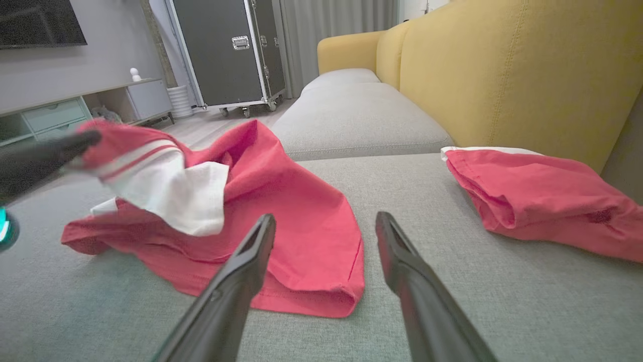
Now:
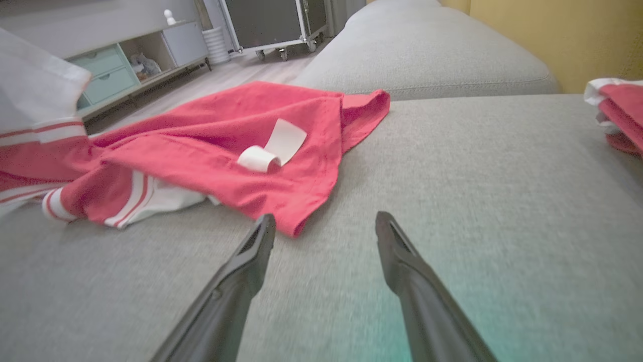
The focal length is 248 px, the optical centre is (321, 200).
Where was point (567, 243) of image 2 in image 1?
[421, 234]
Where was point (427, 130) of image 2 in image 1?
[355, 178]
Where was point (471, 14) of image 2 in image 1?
[400, 90]
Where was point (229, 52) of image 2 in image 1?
[192, 107]
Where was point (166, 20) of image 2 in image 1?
[131, 77]
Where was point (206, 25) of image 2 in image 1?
[171, 83]
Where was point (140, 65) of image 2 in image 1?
[101, 117]
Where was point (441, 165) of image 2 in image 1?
[361, 199]
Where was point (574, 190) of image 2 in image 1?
[431, 209]
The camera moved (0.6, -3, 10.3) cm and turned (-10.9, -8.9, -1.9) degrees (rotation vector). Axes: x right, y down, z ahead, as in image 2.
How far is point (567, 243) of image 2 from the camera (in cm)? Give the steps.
Match in image 1: (421, 234)
Lens distortion: too large to triangulate
Depth ≈ 12.5 cm
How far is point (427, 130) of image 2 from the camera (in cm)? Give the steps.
Match in image 1: (355, 178)
Lens distortion: small
Without the rotation = (355, 178) rotated by (10.9, 8.9, 1.9) degrees = (399, 129)
Parallax in x = 399 - 427 = -28 px
Pixels from centre = 399 - 321 = 78 px
Depth = (focal length * move right - pixels from centre * move ahead) / parallax = (248 * 0.6 - 78 * 10.3) / (-28) = (148.8 - 803.4) / (-28) = -654.6 / (-28) = 23.4 cm
